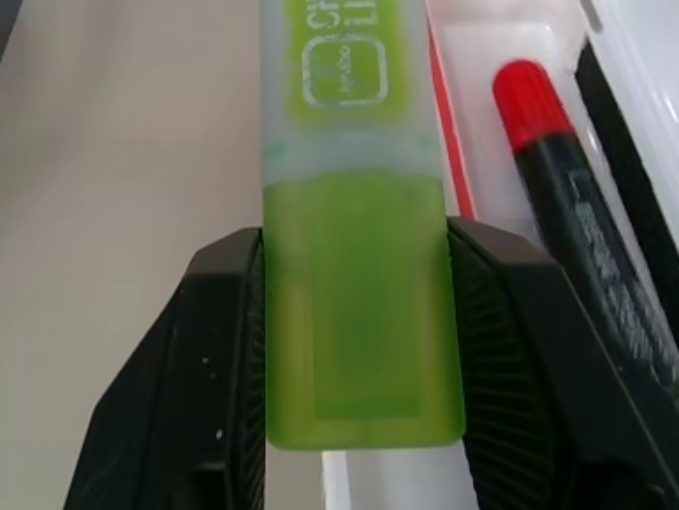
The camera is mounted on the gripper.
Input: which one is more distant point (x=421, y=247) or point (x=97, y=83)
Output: point (x=97, y=83)
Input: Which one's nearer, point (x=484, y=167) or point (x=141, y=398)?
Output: point (x=141, y=398)
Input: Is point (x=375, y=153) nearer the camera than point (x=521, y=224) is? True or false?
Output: True.
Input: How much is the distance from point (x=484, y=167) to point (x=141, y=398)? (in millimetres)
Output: 151
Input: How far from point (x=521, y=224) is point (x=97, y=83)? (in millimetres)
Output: 137
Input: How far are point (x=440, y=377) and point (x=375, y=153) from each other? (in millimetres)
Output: 30
